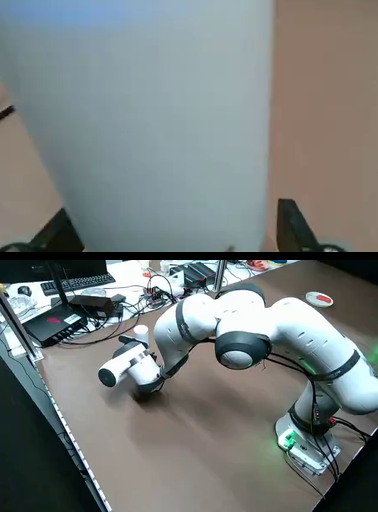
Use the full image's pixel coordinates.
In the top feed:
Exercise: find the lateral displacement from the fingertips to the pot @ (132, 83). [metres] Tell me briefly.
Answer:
Close to 0.005 meters to the left.
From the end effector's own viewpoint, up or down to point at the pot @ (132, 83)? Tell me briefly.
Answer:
Up from the camera's view.
